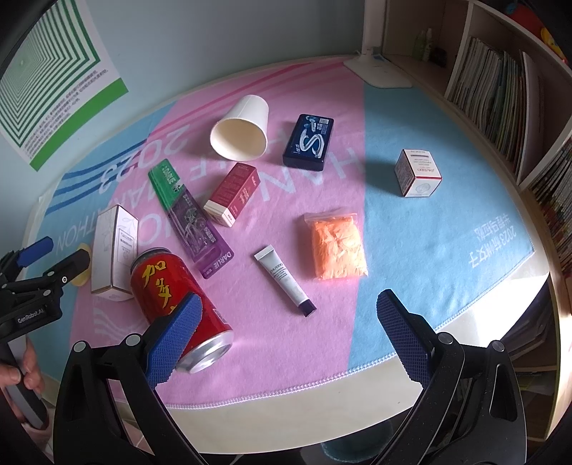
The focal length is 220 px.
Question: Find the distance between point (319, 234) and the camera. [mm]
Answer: 209

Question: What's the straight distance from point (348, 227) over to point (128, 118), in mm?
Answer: 610

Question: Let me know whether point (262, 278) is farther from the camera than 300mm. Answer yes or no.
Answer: No

